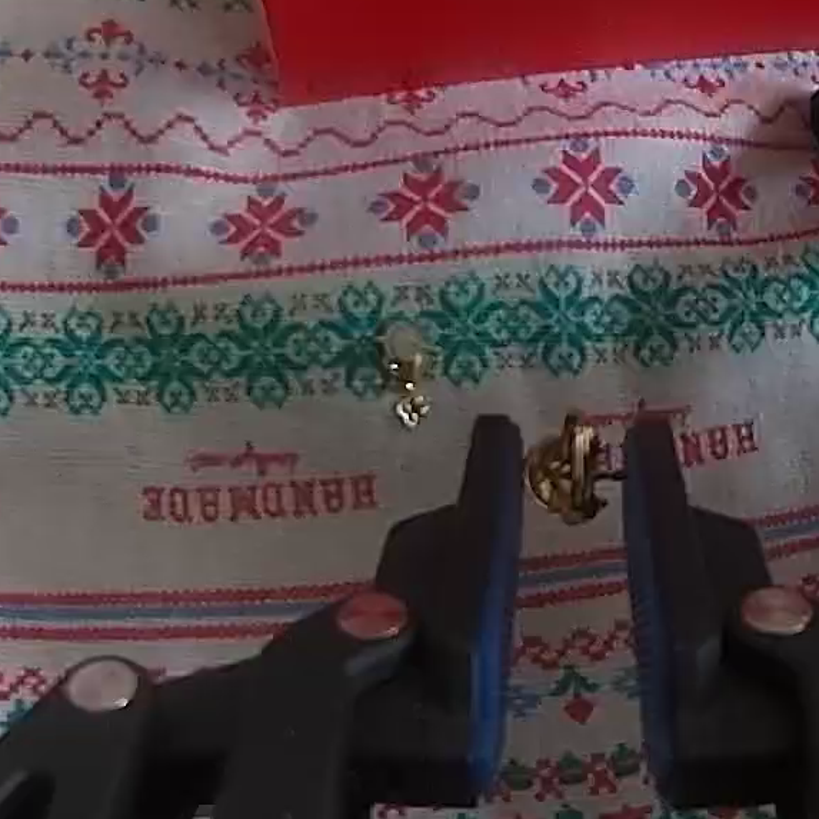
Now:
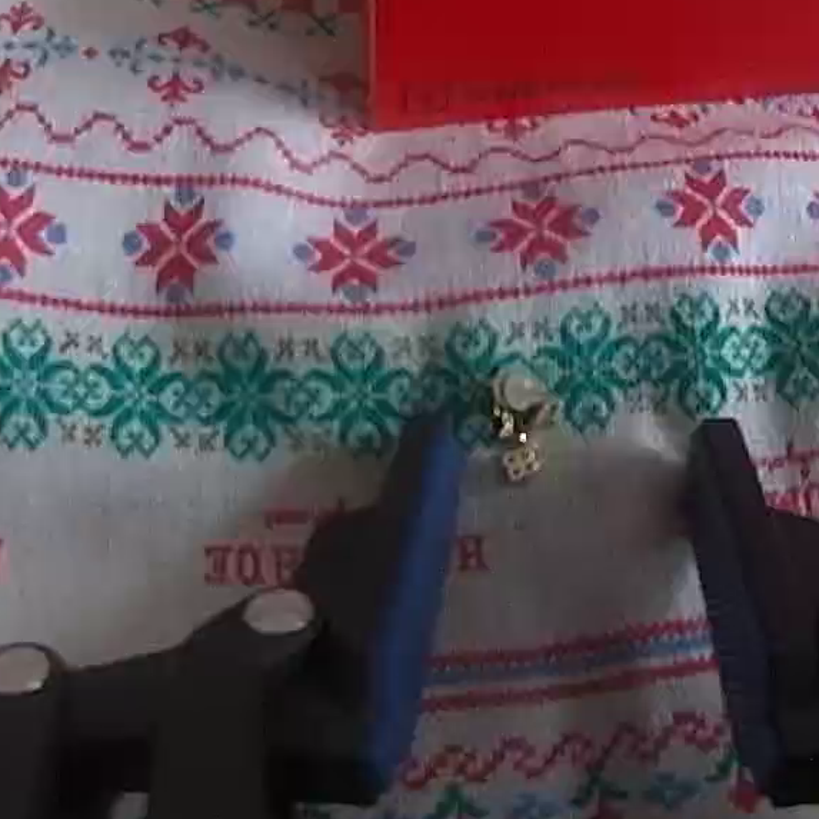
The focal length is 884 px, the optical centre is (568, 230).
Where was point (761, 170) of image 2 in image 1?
[635, 149]
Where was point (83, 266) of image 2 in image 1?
[34, 252]
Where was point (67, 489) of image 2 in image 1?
[33, 446]
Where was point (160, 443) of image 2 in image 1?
[106, 401]
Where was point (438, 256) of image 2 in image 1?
[335, 225]
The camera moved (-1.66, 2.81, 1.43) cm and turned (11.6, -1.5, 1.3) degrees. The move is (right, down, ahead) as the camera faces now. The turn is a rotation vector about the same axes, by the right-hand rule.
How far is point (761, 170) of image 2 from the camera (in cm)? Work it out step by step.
In image 1: (635, 149)
Lens distortion: small
Without the rotation = (635, 149) rotated by (-11.6, 1.5, -1.3) degrees = (659, 327)
Parallax in y = 327 - 170 = 157 px
Pixels from centre = 327 - 230 = 97 px
Depth = (focal length × move down - pixels from centre × move ahead) / parallax = (884 × 2.81 - 97 × 1.43) / 157 = (2484.04 - 138.71) / 157 = 2345.33 / 157 = 14.9 cm
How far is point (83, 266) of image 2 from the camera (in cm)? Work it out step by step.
In image 1: (34, 252)
Lens distortion: too large to triangulate
Estimated depth ≈ 12.0 cm
